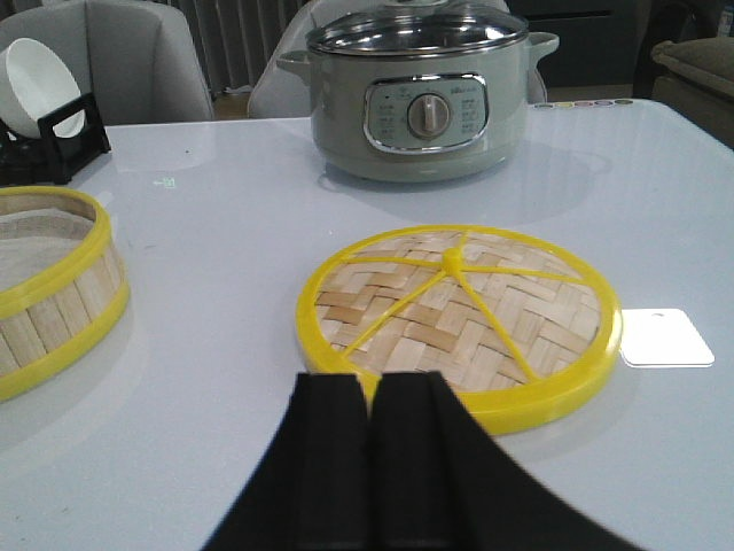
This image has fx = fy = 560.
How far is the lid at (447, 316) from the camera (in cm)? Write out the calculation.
Real span ≈ 21.1 cm
Opposite edges: (311, 277), (612, 364)
Span in the image = √((612 - 311)² + (364 - 277)²) = 313 px
Depth = focal length × real span / span in the image = 560 × 21.1 / 313 = 37.8 cm
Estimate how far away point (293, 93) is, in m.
0.929
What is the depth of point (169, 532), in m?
0.273
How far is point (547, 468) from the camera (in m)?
0.290
